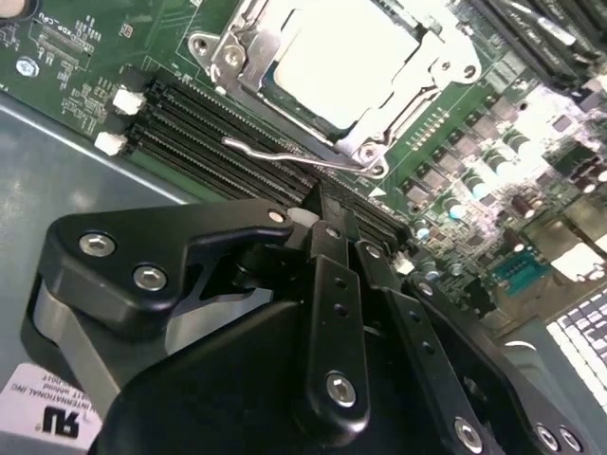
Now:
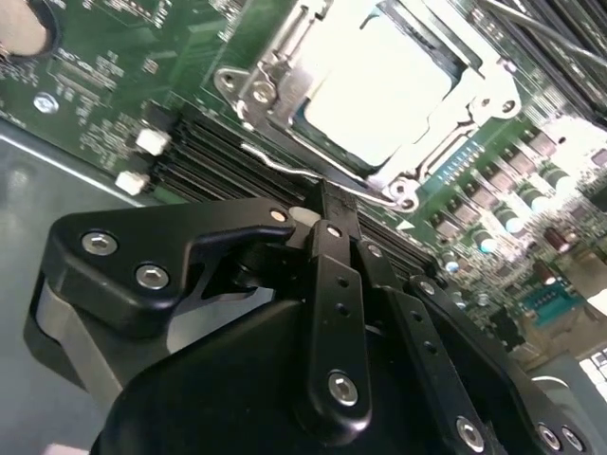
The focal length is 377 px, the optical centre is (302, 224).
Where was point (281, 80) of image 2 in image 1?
[250, 43]
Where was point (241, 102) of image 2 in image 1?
[213, 66]
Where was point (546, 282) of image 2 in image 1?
[515, 248]
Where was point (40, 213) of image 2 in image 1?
[23, 176]
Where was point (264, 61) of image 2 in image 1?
[233, 24]
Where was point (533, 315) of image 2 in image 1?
[506, 284]
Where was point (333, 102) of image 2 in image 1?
[300, 65]
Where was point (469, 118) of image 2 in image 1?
[433, 83]
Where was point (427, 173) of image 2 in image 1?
[394, 138]
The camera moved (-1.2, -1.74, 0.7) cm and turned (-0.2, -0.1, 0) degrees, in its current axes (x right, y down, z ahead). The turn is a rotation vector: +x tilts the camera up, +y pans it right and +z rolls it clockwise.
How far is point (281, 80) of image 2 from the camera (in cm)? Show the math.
Same point in image 1: (250, 43)
Lens distortion: small
Without the rotation = (250, 43) rotated by (0.2, 0.1, 0) degrees = (251, 41)
Shift in y = 41 - 80 = -39 px
Pixels from centre = 41 - 224 = -183 px
Depth = (focal length * move down - pixels from centre * move ahead) / shift = (377 * (-1.74) - (-183) * 0.7) / (-39) = (-655.98 - (-128.1)) / (-39) = -527.88 / (-39) = 13.5 cm
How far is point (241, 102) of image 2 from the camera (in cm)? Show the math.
Same point in image 1: (213, 66)
Lens distortion: small
Without the rotation = (213, 66) rotated by (0.2, 0.1, 0) degrees = (214, 65)
Shift in y = 65 - 102 = -37 px
Pixels from centre = 65 - 224 = -159 px
Depth = (focal length * move down - pixels from centre * move ahead) / shift = (377 * (-1.74) - (-159) * 0.7) / (-37) = (-655.98 - (-111.3)) / (-37) = -544.68 / (-37) = 14.7 cm
